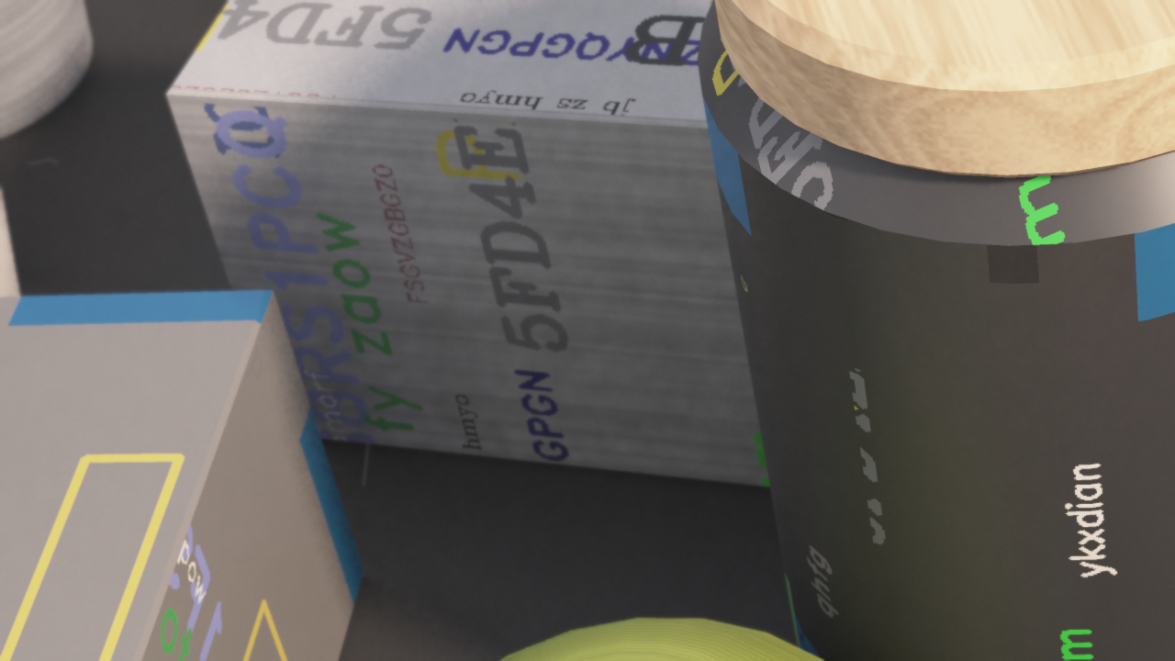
depth margin pixel (x=35, y=605) over pixel (x=1144, y=60): 8.8 centimetres
pixel (x=747, y=22) depth (from camera): 29.5 centimetres
range to pixel (x=76, y=383): 39.7 centimetres
pixel (x=973, y=652) vs pixel (x=600, y=58) nearer camera: pixel (x=973, y=652)
pixel (x=55, y=376) distance to camera: 39.9 centimetres
Euclidean pixel (x=35, y=605)–pixel (x=747, y=22): 13.5 centimetres
3D distance between pixel (x=973, y=652) and pixel (x=600, y=58): 12.3 centimetres
